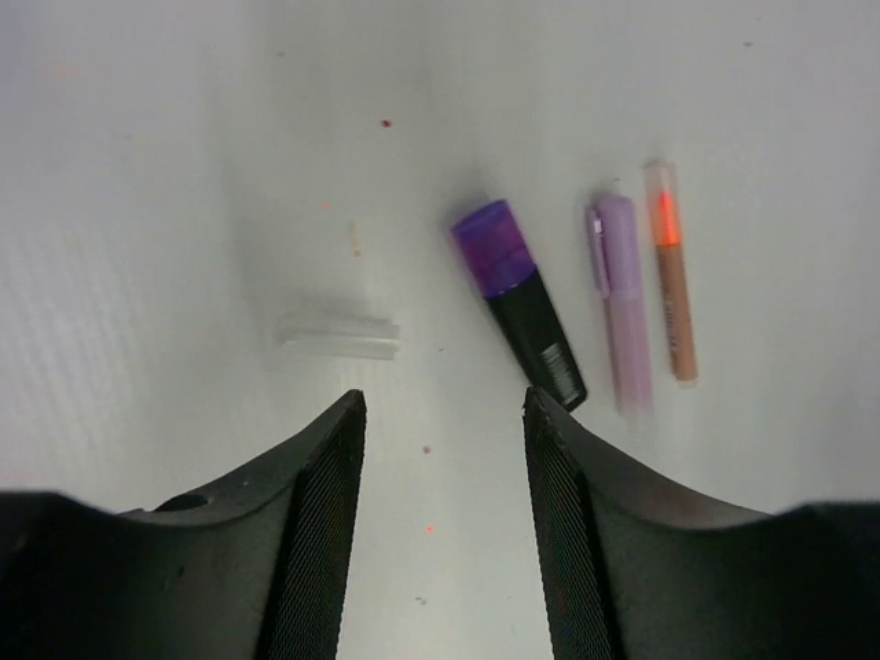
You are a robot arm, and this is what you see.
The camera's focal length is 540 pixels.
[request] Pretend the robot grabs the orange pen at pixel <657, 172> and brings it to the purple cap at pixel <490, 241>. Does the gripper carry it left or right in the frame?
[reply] left
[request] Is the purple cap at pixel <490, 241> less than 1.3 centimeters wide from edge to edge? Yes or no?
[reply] no
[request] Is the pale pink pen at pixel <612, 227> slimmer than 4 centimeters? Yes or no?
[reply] yes
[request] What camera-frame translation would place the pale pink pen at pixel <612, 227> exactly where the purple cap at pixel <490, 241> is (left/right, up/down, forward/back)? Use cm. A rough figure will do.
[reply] left 5 centimeters, down 1 centimeter and back 2 centimeters
